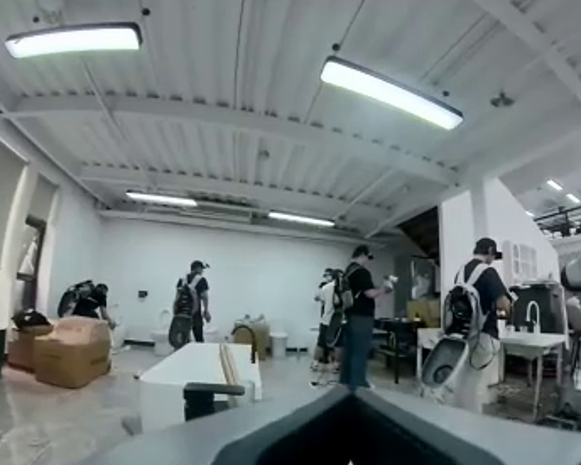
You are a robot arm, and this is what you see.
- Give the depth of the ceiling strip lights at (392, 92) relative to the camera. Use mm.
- Looks like 1656mm.
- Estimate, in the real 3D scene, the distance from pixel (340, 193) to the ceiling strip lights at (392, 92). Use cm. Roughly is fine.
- That's roughly 258cm.
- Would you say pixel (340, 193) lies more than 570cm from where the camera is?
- No.
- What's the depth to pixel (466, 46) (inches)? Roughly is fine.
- 55in or so.
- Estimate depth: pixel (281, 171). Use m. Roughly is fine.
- Looks like 3.71m.
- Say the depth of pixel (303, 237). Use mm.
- Approximately 4878mm.
